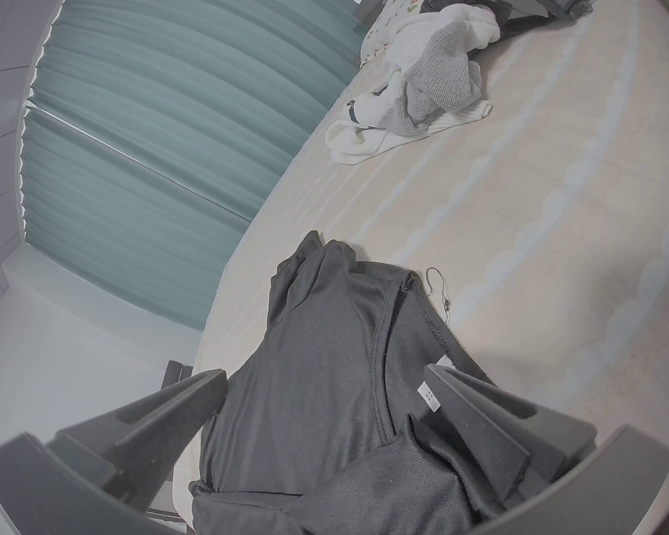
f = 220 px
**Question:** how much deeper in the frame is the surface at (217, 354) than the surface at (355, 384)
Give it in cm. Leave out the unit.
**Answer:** 44.0

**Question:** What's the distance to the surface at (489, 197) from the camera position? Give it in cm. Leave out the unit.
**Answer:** 14.5

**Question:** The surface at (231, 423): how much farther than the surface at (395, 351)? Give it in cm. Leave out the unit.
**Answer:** 14.5

